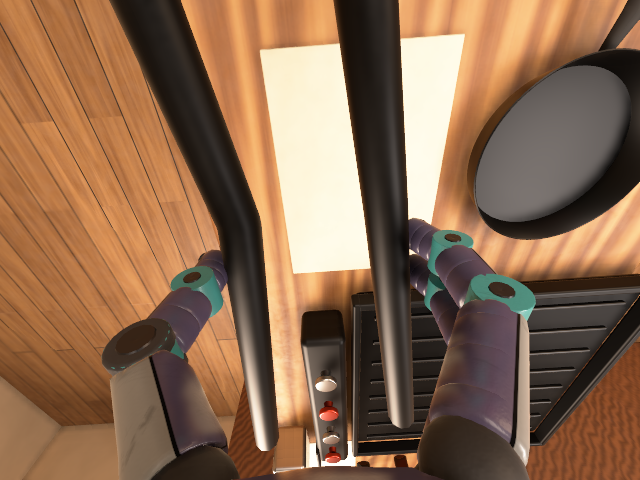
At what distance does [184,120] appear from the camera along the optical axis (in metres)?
0.077

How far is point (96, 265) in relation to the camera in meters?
1.378

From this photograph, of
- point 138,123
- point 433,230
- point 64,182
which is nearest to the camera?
point 433,230

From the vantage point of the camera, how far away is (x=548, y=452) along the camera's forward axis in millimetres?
1332

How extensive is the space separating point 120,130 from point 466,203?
1289 millimetres

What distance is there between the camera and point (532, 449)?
134.7cm

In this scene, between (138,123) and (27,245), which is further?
(27,245)

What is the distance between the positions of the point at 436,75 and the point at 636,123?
0.311 metres

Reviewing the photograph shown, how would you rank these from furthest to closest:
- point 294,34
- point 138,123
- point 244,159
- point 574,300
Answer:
point 138,123 → point 574,300 → point 244,159 → point 294,34

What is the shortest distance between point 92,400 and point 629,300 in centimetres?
314.0

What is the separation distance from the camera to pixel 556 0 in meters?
0.306

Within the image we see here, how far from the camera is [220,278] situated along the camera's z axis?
0.104m

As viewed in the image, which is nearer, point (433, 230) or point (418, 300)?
point (433, 230)

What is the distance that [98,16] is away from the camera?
85.9 centimetres

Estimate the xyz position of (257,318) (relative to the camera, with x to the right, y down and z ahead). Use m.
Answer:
(-0.030, 0.038, 0.121)

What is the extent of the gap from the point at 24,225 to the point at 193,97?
183.7 cm

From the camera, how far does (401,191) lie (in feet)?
0.300

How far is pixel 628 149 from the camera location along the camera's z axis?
386 millimetres

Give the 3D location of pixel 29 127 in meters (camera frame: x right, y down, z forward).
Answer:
(-1.176, -0.455, 1.026)

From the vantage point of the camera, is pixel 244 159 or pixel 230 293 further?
pixel 244 159

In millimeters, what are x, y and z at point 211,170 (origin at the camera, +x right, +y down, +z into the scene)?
(-36, -23, 85)

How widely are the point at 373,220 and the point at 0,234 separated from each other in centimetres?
199.8

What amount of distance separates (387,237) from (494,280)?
38 millimetres
